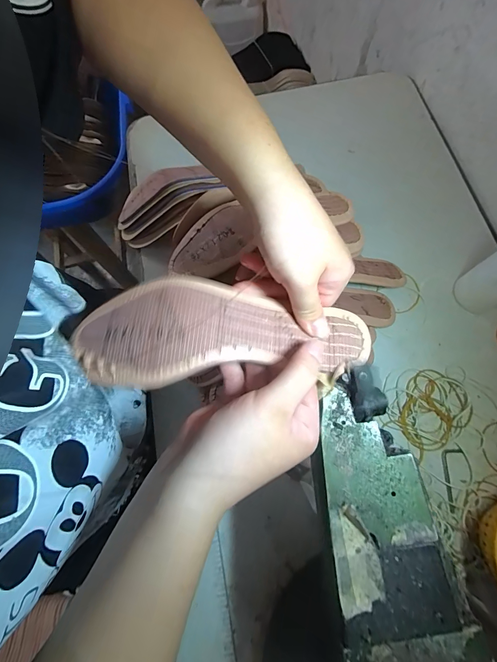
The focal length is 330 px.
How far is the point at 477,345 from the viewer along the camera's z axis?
1.468 ft

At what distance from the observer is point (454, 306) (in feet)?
1.53

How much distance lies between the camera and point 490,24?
1.345 feet

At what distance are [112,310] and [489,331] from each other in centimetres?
46.3

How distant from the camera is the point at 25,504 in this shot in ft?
0.64

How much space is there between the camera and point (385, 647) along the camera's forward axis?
221 mm

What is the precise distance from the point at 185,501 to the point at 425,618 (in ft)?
0.55

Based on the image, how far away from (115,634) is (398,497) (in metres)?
0.19

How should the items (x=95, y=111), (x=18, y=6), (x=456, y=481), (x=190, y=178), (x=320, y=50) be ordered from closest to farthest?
(x=18, y=6), (x=456, y=481), (x=190, y=178), (x=95, y=111), (x=320, y=50)

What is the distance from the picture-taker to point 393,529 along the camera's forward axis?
23.7 cm

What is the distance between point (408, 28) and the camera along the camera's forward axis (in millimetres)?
546

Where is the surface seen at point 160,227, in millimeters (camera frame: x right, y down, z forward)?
(-133, -159, 483)

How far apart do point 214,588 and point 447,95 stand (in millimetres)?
759

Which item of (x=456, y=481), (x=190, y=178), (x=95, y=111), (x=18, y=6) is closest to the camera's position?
(x=18, y=6)

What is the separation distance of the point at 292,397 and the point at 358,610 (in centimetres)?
13.6

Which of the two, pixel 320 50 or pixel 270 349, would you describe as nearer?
pixel 270 349

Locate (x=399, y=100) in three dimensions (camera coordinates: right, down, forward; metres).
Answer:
(0.267, -0.412, 0.564)

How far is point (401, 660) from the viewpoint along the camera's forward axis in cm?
21.8

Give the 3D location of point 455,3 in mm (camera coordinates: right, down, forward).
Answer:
(299, -477, 449)

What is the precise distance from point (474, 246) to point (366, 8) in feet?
1.99

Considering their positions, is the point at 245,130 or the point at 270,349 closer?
the point at 245,130

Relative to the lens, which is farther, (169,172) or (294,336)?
(169,172)

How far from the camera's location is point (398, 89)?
22.37 inches
